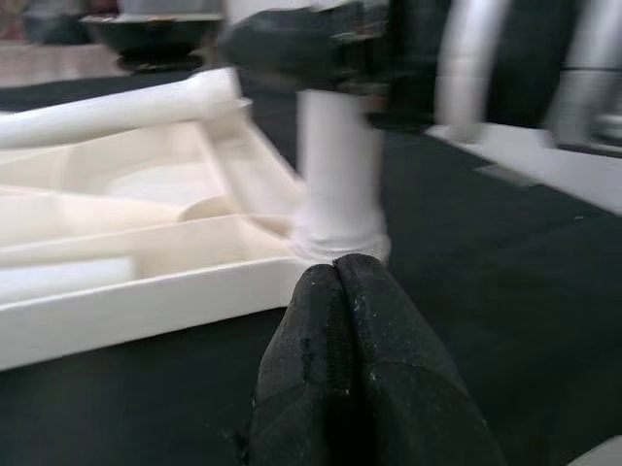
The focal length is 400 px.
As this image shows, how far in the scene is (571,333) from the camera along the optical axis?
0.221 meters

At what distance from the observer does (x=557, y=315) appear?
9.19 inches

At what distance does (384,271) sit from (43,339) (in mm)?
177

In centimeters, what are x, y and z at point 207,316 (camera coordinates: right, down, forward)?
(-5.7, 4.4, 21.0)

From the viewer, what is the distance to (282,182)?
0.340 metres

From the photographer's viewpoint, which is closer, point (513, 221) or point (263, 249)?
point (263, 249)

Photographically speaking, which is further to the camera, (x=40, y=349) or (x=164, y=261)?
(x=164, y=261)

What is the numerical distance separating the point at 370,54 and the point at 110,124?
0.341 metres

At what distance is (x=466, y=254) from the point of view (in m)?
0.285

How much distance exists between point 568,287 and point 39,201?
34.8 cm

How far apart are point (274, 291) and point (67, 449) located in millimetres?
113

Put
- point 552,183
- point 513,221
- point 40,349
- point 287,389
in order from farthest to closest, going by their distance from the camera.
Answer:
1. point 552,183
2. point 513,221
3. point 40,349
4. point 287,389

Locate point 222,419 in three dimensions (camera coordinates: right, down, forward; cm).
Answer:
(-4.0, 8.2, 17.1)

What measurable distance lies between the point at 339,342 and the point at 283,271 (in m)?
0.151

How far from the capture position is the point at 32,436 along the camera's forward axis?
16.3 centimetres

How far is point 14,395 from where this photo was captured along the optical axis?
0.585 ft

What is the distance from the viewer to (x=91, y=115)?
0.384m

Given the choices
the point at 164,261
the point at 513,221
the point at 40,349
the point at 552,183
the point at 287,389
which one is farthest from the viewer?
the point at 552,183

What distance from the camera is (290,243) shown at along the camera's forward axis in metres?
0.229

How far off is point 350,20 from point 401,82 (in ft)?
0.087

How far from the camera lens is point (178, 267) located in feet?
0.776

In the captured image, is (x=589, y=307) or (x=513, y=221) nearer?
(x=589, y=307)

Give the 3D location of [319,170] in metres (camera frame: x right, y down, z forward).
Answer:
(0.002, -0.032, 0.200)
